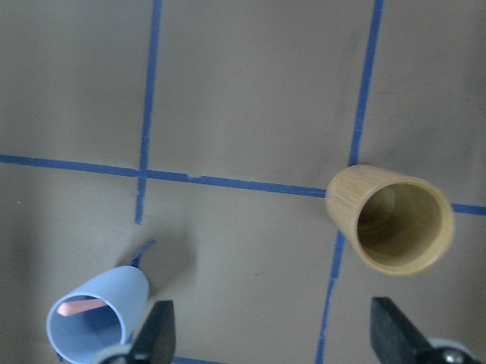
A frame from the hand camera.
Question: Which way is the cup near (396,218) from the fingertips, left or right, and how far? Answer in inches. Reply in plain English.
Answer: 5.9 inches right, roughly.

Question: How far from the camera would you say the cup near (396,218) is? Answer in inches. Reply in plain English.
Answer: The depth is 14.8 inches.

